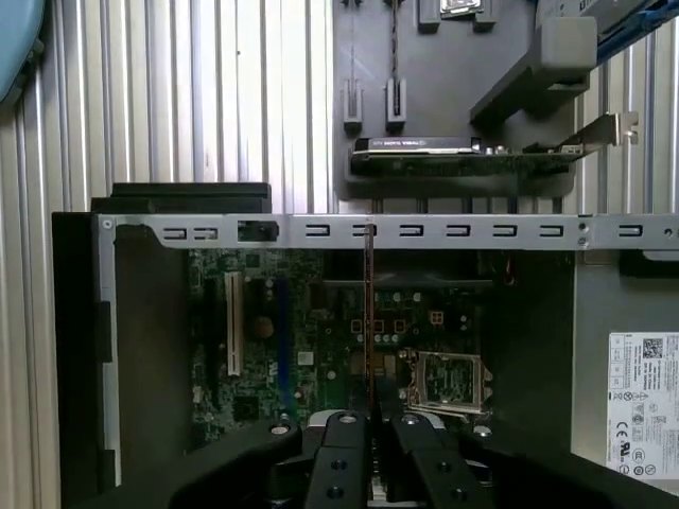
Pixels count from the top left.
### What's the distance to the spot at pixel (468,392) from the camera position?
35.1cm.

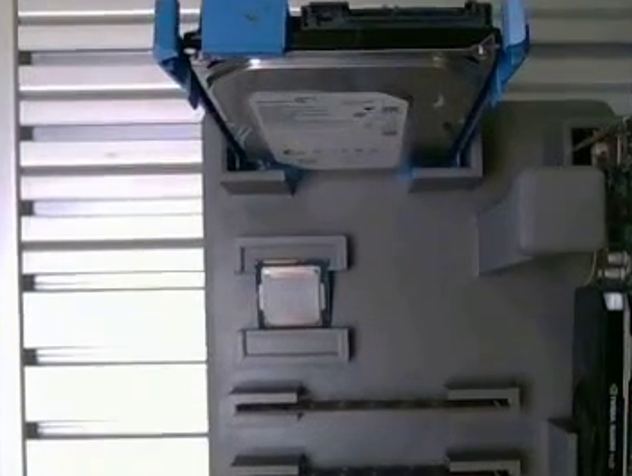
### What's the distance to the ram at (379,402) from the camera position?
35.9cm.

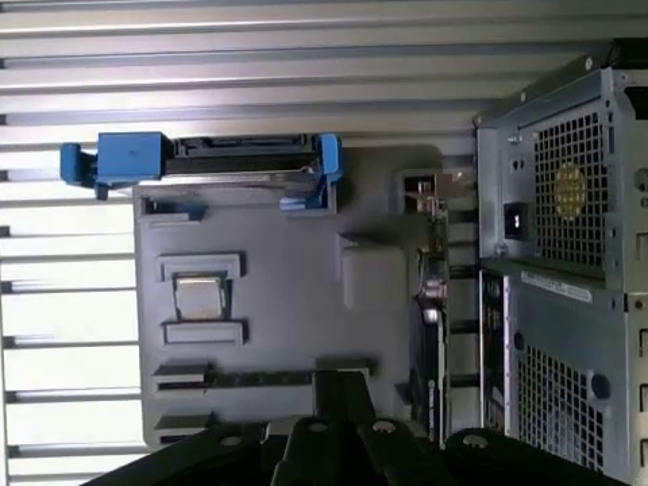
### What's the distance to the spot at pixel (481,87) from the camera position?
37.9cm.

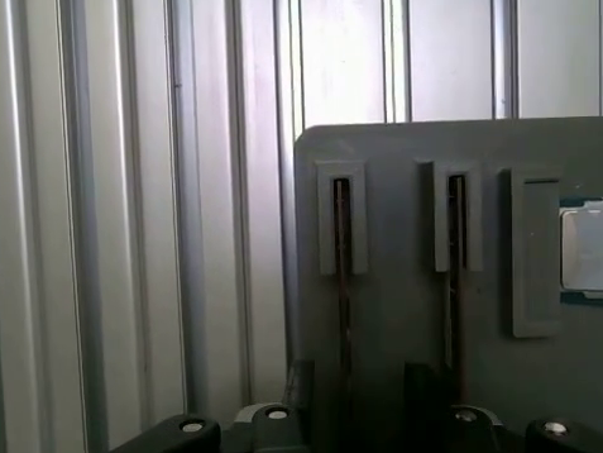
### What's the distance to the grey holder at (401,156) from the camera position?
17.1cm.

